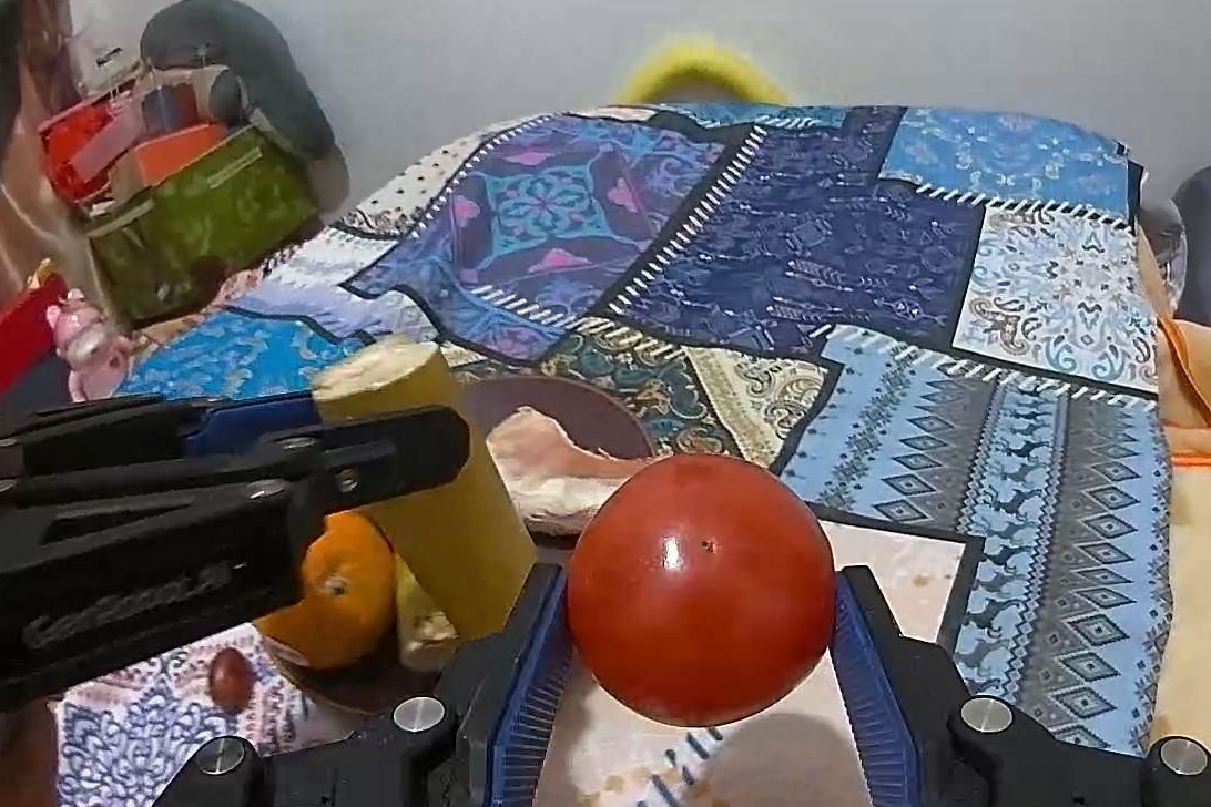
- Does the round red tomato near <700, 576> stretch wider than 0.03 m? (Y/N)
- Y
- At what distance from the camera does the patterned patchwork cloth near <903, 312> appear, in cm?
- 38.5 cm
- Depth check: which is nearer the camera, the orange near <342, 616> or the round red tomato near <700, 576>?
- the round red tomato
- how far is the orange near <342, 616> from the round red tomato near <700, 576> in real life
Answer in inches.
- 7.0 in
